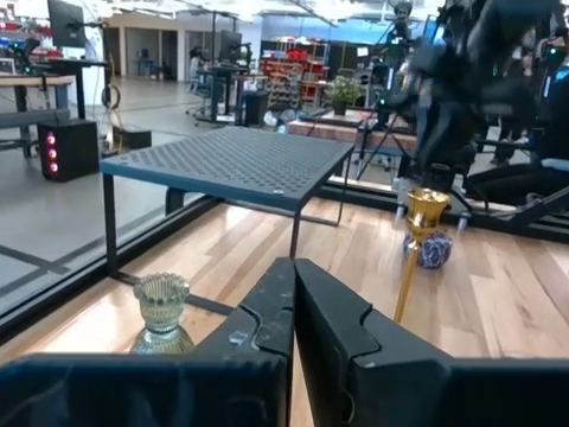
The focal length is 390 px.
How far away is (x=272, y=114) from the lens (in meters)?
4.117

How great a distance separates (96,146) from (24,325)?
3.422m

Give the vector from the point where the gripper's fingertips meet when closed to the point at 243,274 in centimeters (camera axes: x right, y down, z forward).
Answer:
(-5.3, 5.5, 35.9)

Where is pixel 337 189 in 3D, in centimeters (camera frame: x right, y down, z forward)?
(10.6, -5.0, 79.7)

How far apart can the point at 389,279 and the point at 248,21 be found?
12.900 feet

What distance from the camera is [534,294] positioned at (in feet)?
1.645

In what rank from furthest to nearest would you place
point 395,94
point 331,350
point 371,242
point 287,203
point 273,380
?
point 371,242, point 395,94, point 287,203, point 331,350, point 273,380

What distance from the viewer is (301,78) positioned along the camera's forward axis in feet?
12.573

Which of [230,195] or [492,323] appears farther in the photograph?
[492,323]

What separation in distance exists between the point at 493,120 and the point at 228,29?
156.02 inches

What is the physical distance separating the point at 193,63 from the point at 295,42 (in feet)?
3.668

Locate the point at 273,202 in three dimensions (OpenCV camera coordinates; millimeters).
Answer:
(-10, -10, 338)

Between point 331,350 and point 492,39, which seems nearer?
point 331,350

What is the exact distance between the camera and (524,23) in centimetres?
41.7

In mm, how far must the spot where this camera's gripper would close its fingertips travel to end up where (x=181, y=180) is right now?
275

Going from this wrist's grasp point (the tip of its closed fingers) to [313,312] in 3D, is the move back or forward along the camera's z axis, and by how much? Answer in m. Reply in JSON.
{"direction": "back", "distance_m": 0.029}

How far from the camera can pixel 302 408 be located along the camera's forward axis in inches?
11.49

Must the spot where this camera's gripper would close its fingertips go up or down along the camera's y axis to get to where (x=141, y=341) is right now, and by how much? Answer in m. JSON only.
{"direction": "down", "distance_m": 0.074}

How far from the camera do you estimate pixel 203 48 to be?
4019mm

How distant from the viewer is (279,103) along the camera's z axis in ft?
13.180

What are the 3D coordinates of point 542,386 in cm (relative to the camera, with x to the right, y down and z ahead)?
(2.4, 1.6, 3.7)

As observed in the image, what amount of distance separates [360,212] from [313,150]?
23.2 cm

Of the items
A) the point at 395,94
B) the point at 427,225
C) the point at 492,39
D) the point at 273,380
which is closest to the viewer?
the point at 273,380

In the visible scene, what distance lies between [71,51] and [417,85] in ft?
12.274

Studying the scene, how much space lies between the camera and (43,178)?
10.489ft

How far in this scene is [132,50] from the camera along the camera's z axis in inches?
161.85

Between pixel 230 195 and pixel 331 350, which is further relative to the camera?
pixel 230 195
